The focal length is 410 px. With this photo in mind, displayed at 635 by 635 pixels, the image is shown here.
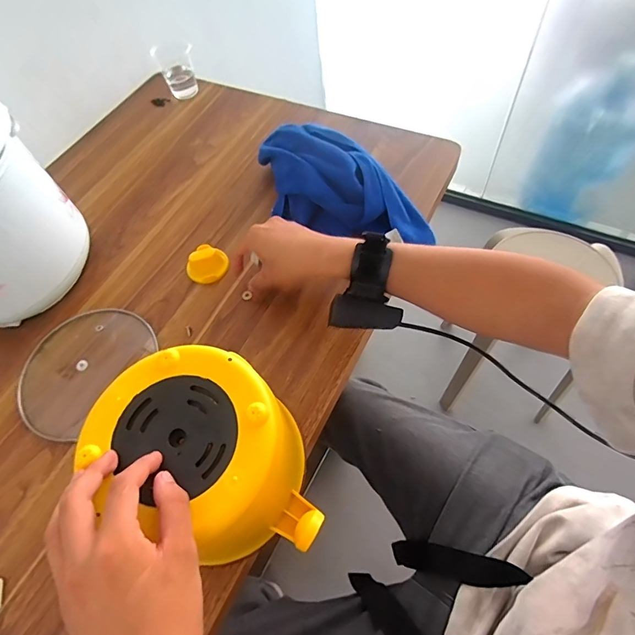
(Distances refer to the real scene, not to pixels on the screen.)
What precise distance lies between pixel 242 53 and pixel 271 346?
122.0 cm

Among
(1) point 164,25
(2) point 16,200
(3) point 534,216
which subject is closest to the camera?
(2) point 16,200

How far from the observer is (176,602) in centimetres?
22.9

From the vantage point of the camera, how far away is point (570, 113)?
1.108 metres

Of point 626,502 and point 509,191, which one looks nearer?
point 626,502

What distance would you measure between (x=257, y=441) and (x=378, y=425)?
332 millimetres

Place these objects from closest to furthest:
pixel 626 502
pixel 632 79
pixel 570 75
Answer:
1. pixel 626 502
2. pixel 632 79
3. pixel 570 75

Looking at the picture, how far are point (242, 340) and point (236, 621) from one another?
14.86 inches

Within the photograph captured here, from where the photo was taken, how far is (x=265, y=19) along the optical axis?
126.3 cm

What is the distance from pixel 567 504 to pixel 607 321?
1.002ft

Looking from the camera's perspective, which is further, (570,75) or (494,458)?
(570,75)

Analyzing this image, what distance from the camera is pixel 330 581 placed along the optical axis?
0.919 metres

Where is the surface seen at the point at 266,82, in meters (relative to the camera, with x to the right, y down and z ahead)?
(-0.176, -0.810, 1.411)

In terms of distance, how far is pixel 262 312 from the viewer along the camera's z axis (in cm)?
49.7

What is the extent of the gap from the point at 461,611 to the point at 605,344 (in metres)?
0.329

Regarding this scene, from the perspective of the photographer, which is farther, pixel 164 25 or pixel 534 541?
pixel 164 25

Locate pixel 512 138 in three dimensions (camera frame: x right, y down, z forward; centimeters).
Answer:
(60.3, -55.4, 126.8)

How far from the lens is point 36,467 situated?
42.8cm

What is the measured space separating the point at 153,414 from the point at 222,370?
63 mm

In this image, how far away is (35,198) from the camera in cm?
45.4

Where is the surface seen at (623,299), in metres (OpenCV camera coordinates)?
(0.229, -0.014, 0.306)

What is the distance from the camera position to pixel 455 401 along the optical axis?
3.737ft

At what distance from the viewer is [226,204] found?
596 millimetres
